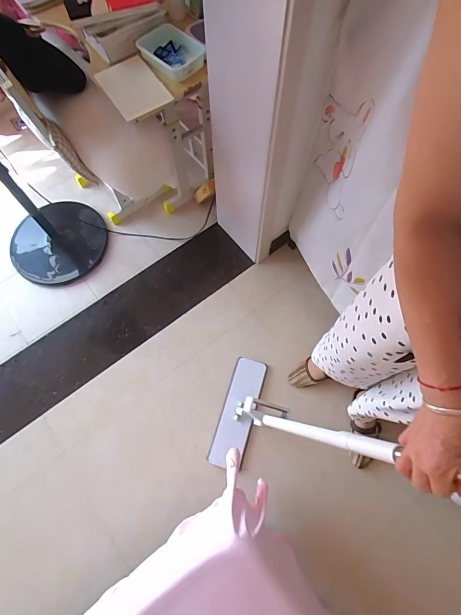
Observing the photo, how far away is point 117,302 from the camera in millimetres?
1316

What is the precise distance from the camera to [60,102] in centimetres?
100.3

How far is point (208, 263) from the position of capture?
1.396 meters

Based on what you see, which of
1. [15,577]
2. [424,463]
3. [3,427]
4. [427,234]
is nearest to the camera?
[427,234]

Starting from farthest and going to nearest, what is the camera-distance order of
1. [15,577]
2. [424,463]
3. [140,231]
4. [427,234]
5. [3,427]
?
[140,231] → [3,427] → [15,577] → [424,463] → [427,234]

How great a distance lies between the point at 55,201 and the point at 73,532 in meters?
1.228

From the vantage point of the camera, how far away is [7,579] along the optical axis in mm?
1008

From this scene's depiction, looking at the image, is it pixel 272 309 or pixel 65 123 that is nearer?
pixel 65 123

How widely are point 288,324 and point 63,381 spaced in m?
0.813

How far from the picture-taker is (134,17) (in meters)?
0.931

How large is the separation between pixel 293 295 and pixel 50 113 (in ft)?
3.131

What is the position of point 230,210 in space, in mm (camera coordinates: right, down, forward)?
(1, -393, 1419)

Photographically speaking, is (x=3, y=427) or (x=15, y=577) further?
(x=3, y=427)

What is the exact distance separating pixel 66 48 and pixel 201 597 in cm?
147.9

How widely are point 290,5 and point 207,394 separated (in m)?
1.033

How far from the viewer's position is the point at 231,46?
3.379 ft

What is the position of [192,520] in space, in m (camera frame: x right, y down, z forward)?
(-0.097, 0.537, 0.886)

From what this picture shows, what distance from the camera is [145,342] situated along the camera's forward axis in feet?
4.136

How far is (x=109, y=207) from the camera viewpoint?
1.467 m

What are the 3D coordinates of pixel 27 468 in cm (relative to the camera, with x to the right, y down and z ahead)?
(-64.1, 50.9, 110.9)

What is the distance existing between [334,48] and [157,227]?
92.6cm

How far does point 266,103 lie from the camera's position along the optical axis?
125.1cm

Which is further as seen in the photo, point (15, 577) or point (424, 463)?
point (15, 577)
